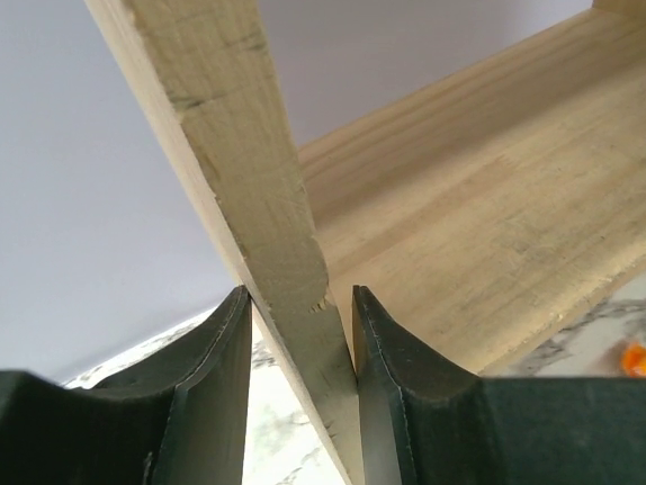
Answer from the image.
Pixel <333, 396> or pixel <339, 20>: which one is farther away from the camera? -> pixel <339, 20>
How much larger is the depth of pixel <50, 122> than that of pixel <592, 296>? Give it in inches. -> 4.0
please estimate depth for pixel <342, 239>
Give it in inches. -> 10.0
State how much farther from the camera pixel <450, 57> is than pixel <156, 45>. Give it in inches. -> 14.4
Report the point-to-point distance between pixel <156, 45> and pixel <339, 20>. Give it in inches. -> 13.0
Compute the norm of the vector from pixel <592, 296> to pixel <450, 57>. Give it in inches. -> 12.1
